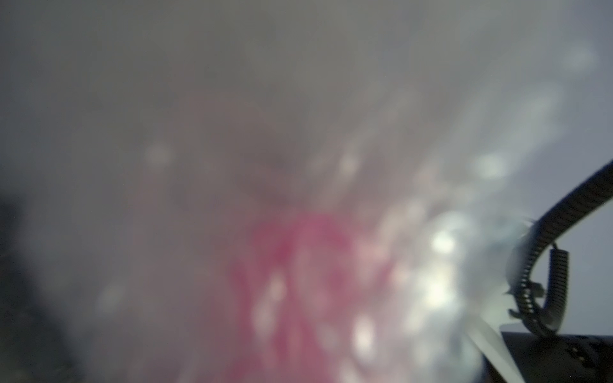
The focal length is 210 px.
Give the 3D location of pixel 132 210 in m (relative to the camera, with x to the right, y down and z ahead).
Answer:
(-0.066, 0.008, 0.081)

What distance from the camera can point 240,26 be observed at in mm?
97

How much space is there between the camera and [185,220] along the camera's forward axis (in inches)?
3.66

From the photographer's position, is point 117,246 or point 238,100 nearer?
point 117,246

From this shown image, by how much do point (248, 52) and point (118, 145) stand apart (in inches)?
2.57

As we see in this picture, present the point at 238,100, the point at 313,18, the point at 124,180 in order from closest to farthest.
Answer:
the point at 124,180, the point at 238,100, the point at 313,18

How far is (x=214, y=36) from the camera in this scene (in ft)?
0.298

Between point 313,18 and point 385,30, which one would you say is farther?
point 385,30

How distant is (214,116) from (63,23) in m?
0.047

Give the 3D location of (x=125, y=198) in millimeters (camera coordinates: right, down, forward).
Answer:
(-67, 3, 79)

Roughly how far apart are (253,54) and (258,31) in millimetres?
11

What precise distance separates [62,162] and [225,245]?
0.209 ft

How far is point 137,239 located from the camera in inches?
3.26

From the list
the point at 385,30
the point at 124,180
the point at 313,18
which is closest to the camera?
the point at 124,180

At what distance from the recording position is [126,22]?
7.3 centimetres

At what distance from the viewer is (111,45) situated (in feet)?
0.233

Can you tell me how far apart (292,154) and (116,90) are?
7.8 centimetres

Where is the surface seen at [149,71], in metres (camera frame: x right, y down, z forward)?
(-0.058, -0.040, 0.078)

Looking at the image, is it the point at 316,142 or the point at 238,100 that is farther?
the point at 316,142

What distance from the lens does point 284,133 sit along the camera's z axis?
12.0 centimetres

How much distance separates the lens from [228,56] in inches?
3.76

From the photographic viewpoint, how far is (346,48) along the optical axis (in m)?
0.143
